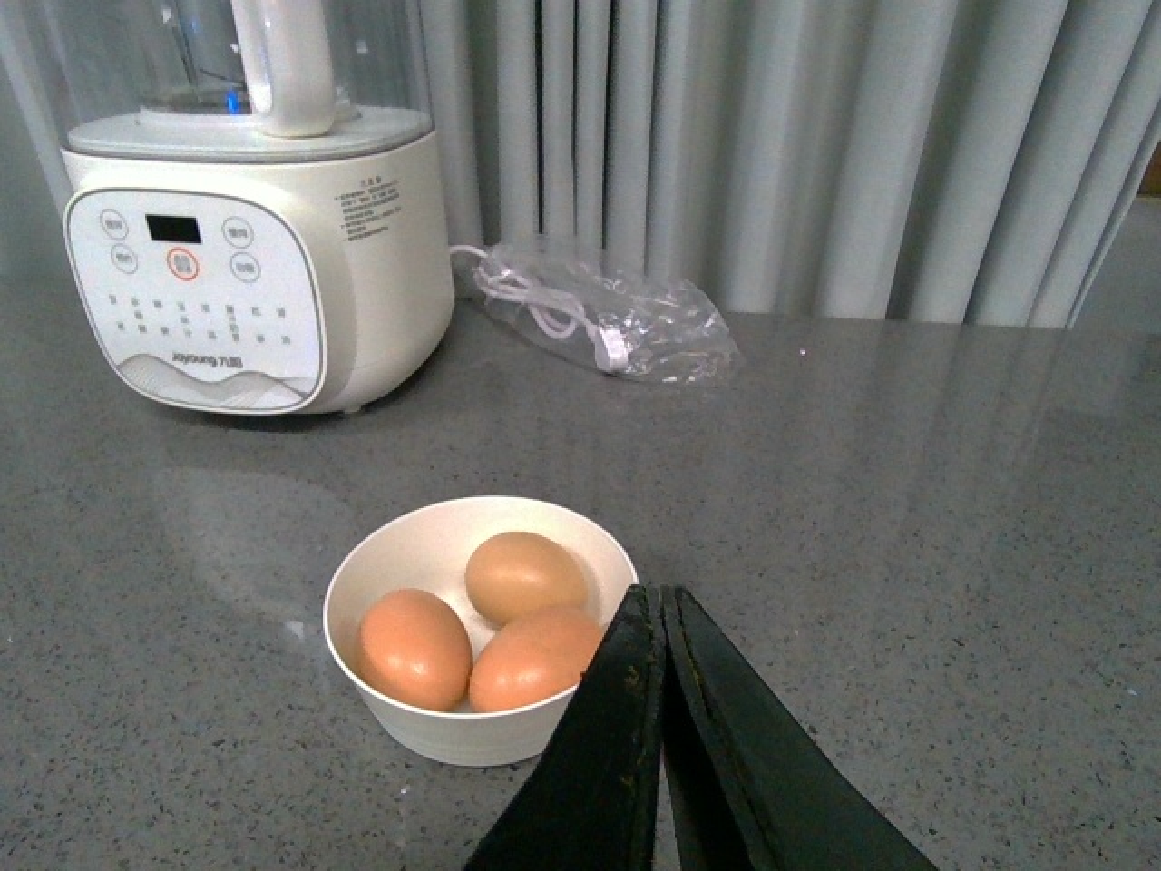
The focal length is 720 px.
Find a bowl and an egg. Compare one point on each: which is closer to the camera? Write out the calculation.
Bowl: pixel (425, 545), depth ≈ 31.9 cm
Egg: pixel (412, 639), depth ≈ 26.2 cm
Compare the depths: 26.2 < 31.9
Closer to the camera: egg
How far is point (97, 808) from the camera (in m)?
0.250
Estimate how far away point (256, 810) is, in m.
0.250
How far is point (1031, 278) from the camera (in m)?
0.649
